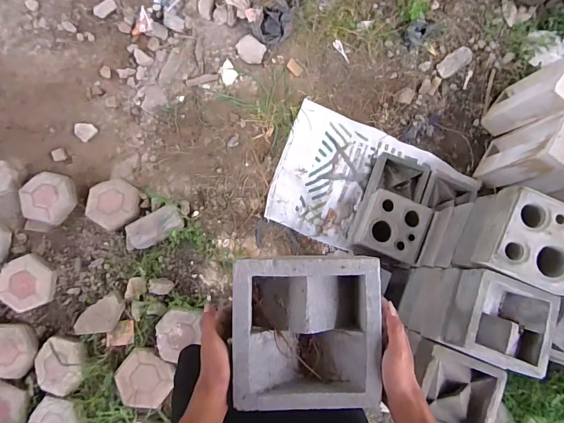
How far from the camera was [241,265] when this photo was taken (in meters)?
0.51

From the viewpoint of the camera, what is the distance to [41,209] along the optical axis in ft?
5.07

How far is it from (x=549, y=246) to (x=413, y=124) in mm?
857

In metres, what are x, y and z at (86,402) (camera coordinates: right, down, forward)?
(-0.695, 0.683, 1.346)

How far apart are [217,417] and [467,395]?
2.593ft

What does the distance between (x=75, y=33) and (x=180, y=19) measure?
0.49 meters

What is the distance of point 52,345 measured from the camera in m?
1.41

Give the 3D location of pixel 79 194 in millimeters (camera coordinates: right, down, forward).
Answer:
(-842, -69, 1579)

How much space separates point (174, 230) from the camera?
146.7 cm

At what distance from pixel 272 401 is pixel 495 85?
67.16 inches

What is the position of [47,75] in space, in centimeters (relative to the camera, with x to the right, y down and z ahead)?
(-105.2, -60.9, 171.8)

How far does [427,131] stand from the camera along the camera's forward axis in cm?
161.5

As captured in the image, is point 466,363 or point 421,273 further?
point 421,273

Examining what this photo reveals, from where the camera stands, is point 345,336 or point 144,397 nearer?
point 345,336

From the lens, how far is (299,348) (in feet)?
1.82

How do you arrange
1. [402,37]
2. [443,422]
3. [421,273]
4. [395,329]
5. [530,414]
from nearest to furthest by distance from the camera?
[395,329] → [443,422] → [421,273] → [530,414] → [402,37]

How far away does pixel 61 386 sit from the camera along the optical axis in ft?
4.51

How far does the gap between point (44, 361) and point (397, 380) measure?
1.42 meters

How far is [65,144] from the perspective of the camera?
5.385ft

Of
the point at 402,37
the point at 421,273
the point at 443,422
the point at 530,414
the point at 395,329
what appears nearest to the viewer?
the point at 395,329

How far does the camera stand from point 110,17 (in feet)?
5.76

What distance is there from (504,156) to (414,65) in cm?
54.3
